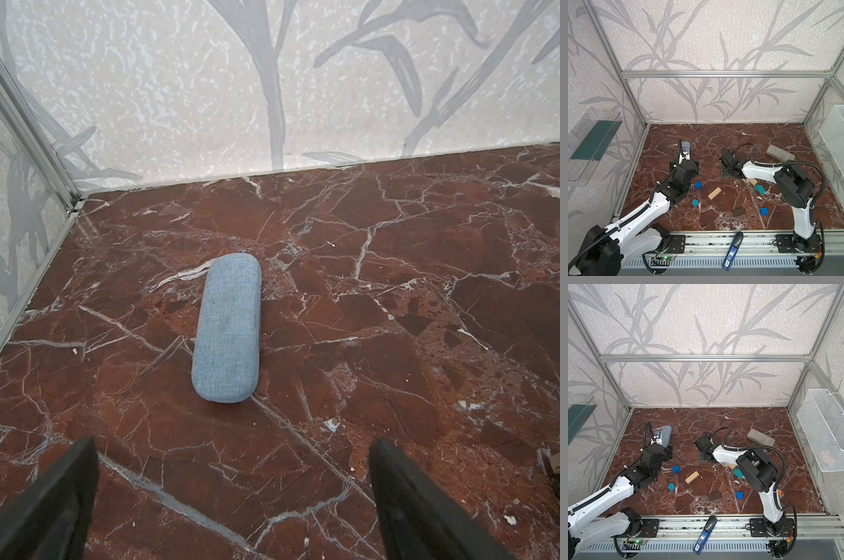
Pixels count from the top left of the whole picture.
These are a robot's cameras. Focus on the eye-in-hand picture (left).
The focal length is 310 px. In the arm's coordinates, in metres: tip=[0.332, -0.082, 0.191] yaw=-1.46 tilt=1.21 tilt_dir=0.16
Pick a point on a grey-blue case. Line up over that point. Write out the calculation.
Grey-blue case: at (227, 334)
Where the gripper would land: (269, 534)
Error right in the image ≈ -0.024 m
Error up in the image ≈ 0.136 m
Image right, in the arm's axes = (cos(yaw), sin(yaw)) = (cos(-1.46), sin(-1.46)) = (0.111, -0.994)
Image up, in the arm's axes = (-sin(yaw), cos(yaw)) = (0.994, 0.111)
Move = error right × image right + error up × image up = -0.024 × (0.111, -0.994) + 0.136 × (0.994, 0.111) = (0.133, 0.039) m
Target = tip + move = (0.332, -0.082) + (0.133, 0.039) = (0.465, -0.043) m
Distance to move = √(0.133² + 0.039²) = 0.139 m
Lined up before moving (within 0.02 m)? 0.139 ≥ 0.02, so no
